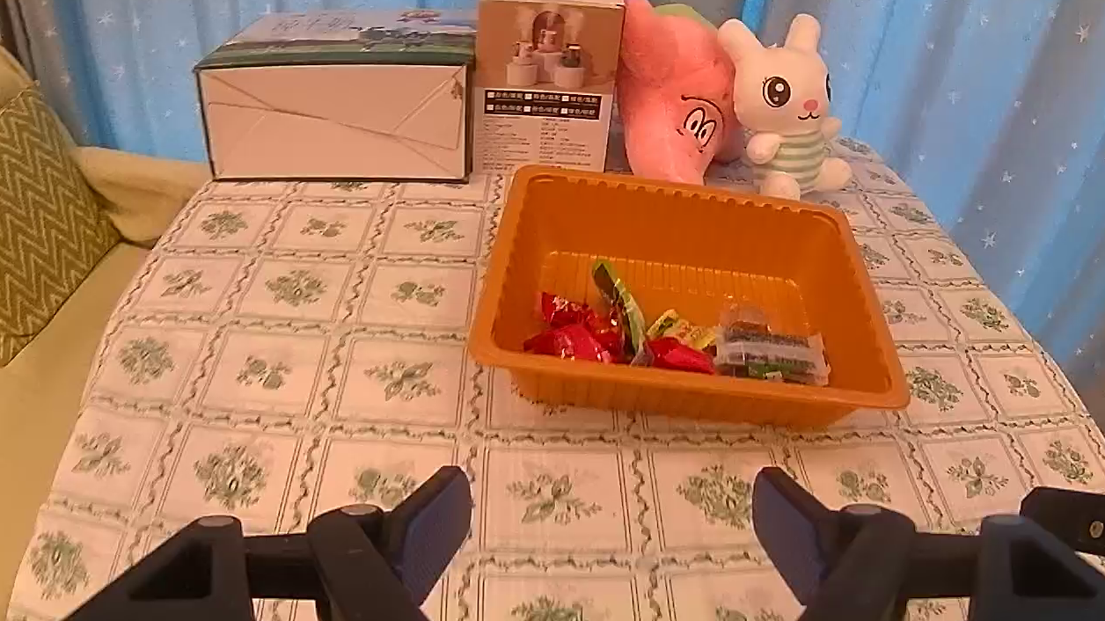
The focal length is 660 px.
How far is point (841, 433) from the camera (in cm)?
44.2
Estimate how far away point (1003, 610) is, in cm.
6.2
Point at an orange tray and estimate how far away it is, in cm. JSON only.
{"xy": [686, 245], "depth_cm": 54.3}
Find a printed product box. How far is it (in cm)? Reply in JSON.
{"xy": [550, 35], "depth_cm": 55.9}
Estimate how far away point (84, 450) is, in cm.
32.9
